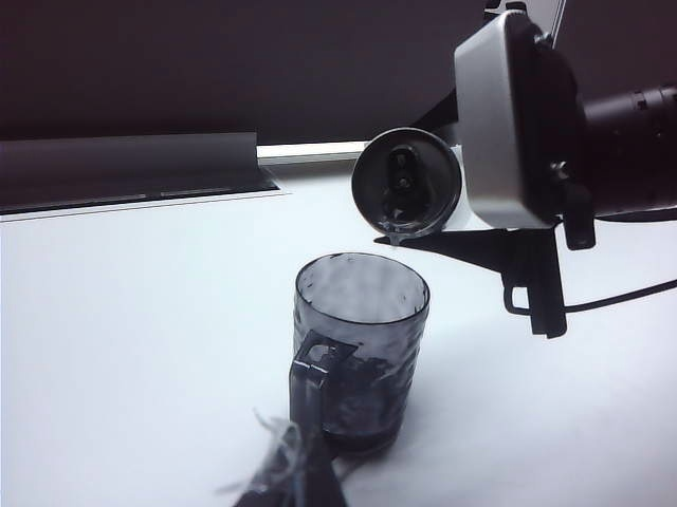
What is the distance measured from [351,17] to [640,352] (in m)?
0.575

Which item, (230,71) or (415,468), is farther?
(230,71)

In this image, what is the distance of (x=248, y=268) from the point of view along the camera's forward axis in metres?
0.459

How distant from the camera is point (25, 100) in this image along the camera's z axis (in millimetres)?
569

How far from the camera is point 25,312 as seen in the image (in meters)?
0.371

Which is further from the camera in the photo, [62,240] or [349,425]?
[62,240]

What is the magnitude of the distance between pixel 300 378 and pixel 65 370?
19.2 centimetres

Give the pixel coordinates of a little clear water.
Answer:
(394, 238)

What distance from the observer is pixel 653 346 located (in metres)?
0.405

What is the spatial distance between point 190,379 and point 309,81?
529mm

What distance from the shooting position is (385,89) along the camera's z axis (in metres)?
0.789

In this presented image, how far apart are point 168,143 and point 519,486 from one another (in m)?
0.569

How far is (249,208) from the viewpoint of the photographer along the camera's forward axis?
587mm

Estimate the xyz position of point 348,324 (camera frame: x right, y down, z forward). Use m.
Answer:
(0.001, 0.035, 0.239)

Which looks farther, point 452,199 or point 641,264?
point 641,264

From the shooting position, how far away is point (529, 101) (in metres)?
0.159

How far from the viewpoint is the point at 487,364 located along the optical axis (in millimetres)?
365

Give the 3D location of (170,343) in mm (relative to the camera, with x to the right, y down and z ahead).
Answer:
(-130, 66, 355)

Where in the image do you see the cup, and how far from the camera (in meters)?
(360, 350), 0.244 meters
